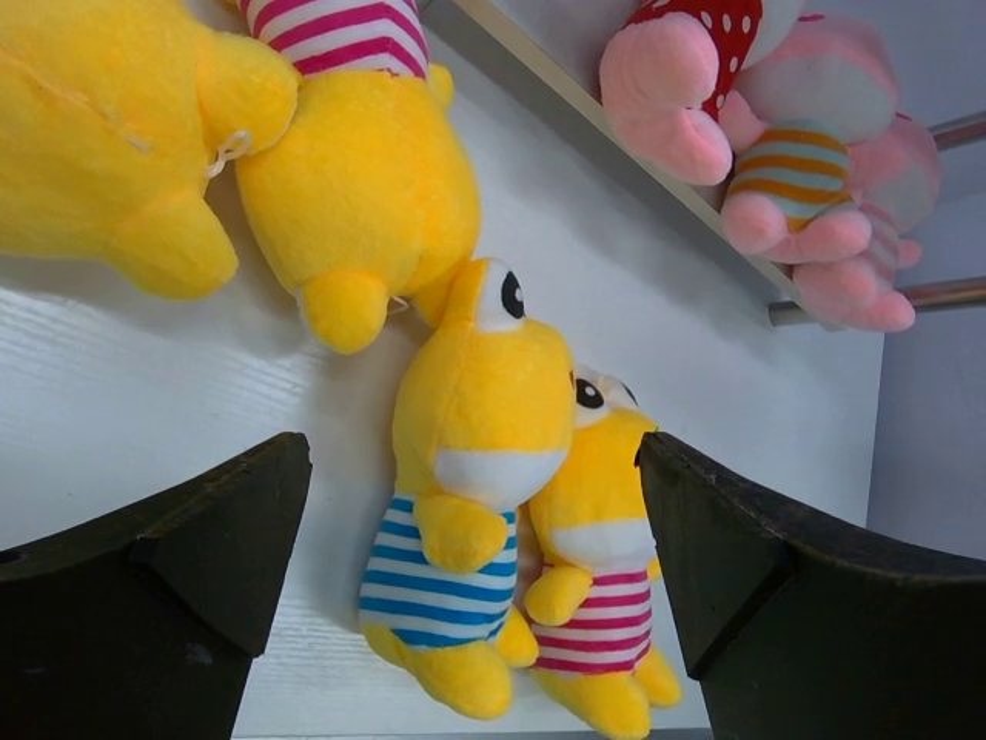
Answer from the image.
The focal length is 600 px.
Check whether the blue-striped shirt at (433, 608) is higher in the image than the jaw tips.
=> No.
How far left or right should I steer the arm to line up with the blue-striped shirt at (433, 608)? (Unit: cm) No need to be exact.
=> Around 2 centimeters left.
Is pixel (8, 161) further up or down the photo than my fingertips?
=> In the photo, pixel (8, 161) appears further up.
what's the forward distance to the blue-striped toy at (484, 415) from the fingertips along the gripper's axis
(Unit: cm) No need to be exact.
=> That'd be 7 centimeters.
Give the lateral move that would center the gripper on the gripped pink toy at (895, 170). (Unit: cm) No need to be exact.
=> Just about 30 centimeters right.
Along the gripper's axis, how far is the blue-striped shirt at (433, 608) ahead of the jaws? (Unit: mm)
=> Roughly 7 millimeters ahead of the tips.
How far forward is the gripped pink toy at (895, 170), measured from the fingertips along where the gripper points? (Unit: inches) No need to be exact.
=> Close to 12 inches.
